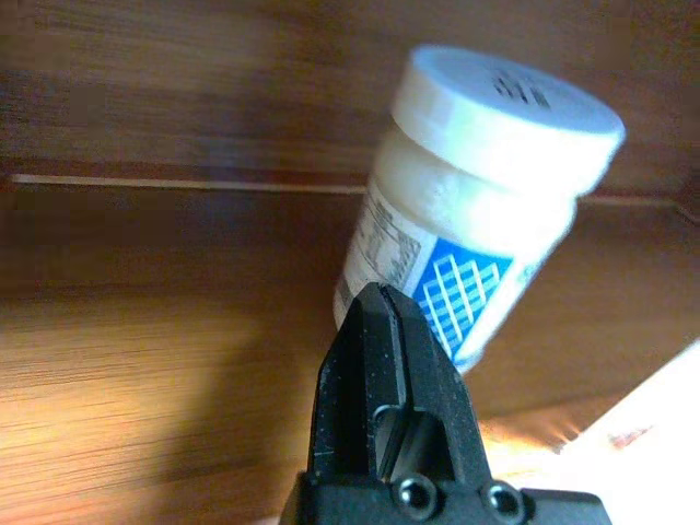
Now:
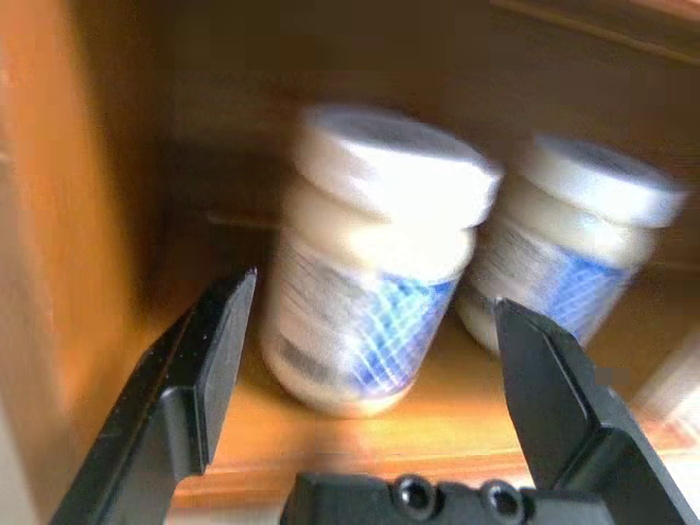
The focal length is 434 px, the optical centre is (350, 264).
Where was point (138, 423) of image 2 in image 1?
on the gripper
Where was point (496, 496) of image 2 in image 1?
on the gripper
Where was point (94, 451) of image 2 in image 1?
on the gripper
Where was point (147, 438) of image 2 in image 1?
on the gripper
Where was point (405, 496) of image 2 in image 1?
on the gripper
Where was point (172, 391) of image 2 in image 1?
on the gripper
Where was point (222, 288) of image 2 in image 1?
on the gripper
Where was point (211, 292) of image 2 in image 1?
on the gripper
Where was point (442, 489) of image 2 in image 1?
on the gripper
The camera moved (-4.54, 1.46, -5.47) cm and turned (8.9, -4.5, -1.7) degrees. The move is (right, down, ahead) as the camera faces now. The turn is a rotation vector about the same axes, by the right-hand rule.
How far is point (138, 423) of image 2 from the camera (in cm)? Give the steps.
In image 1: it moves with the camera, so can't triangulate
Estimated depth ≈ 6.4 cm
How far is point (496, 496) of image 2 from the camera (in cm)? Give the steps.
In image 1: it moves with the camera, so can't triangulate
Estimated depth ≈ 6.3 cm
